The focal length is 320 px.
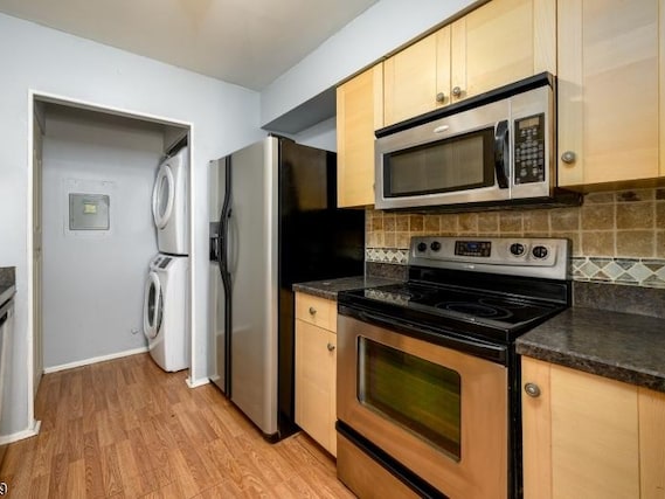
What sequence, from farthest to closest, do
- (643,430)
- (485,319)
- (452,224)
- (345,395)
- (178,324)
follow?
(178,324) > (452,224) > (345,395) > (485,319) > (643,430)

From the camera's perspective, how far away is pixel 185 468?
5.15ft

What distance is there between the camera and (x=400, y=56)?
5.16ft

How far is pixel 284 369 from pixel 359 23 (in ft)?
6.61

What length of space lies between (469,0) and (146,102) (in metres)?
2.05

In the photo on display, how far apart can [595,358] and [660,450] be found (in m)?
0.21

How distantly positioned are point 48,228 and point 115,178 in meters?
0.69

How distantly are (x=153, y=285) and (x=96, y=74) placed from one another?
5.54 ft

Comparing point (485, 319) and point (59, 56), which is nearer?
point (485, 319)

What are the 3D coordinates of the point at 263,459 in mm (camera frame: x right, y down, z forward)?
(-367, 1110, 1653)

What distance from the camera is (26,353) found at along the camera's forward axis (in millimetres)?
1742

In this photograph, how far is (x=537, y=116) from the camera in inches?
42.6

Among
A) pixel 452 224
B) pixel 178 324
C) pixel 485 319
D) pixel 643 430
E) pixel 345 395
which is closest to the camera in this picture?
pixel 643 430

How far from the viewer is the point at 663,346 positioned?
85 cm

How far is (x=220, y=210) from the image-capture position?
7.25 ft

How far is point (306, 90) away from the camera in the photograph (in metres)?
2.20

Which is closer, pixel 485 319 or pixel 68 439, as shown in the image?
pixel 485 319

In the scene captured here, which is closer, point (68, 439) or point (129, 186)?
point (68, 439)

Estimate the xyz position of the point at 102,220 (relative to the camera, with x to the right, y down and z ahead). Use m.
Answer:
(-2.15, -0.27, 2.85)

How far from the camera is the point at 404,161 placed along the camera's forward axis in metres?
1.52

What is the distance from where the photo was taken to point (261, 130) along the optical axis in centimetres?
280

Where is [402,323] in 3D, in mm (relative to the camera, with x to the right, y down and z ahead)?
(261, 277, 1206)

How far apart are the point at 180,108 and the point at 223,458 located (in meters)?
2.35
